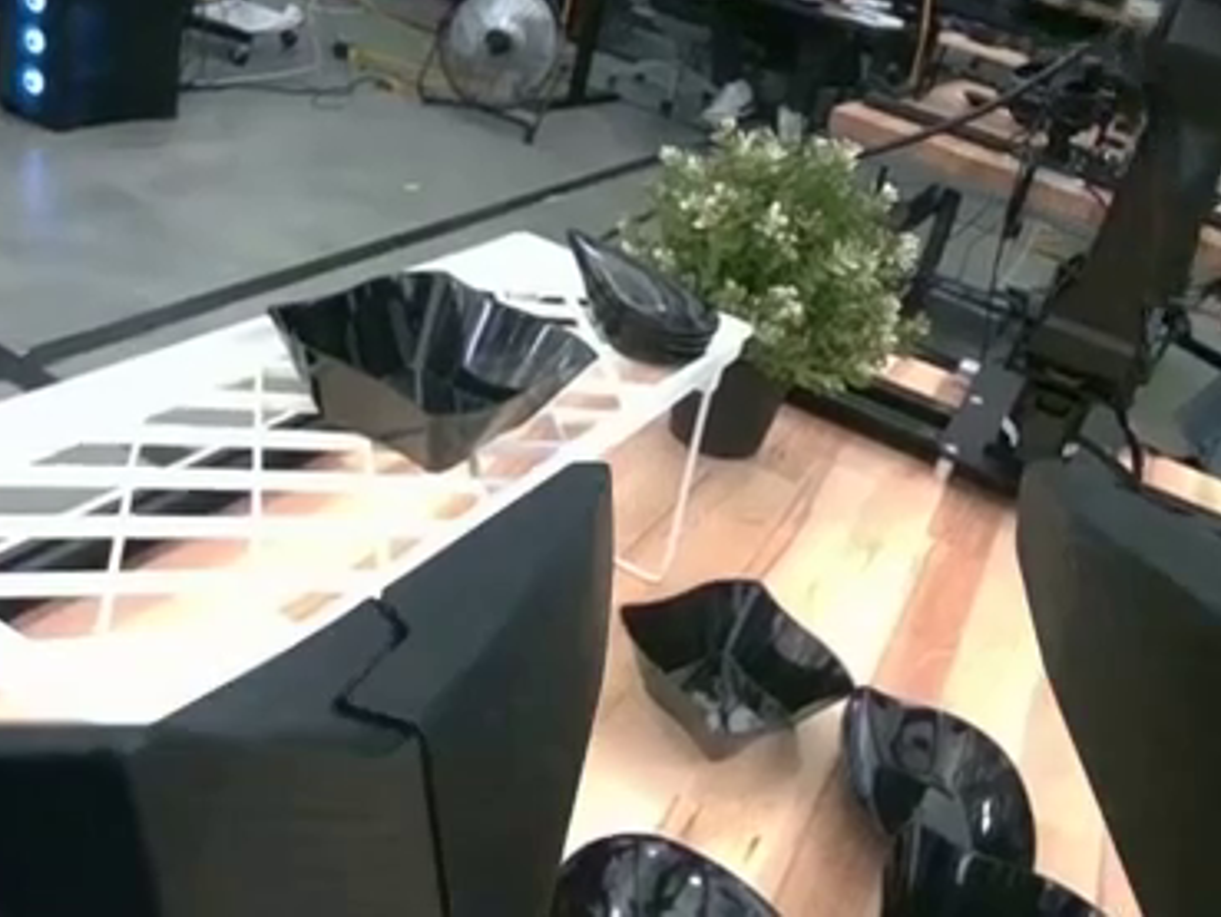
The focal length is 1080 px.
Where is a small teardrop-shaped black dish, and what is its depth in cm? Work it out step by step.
Pixel: (921, 756)
Endpoints: (843, 751), (1030, 809)
Size in pixels = √((1030 - 843)² + (809 - 751)²) = 196 px
Physical size ≈ 8.2 cm
Depth = focal length · physical size / size in pixels = 1080 · 8.2 / 196 = 45.2 cm
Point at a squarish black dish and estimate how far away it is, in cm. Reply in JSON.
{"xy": [435, 369], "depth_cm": 39.2}
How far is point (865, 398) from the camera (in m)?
0.797
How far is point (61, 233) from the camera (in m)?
2.548
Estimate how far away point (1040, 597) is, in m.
0.101
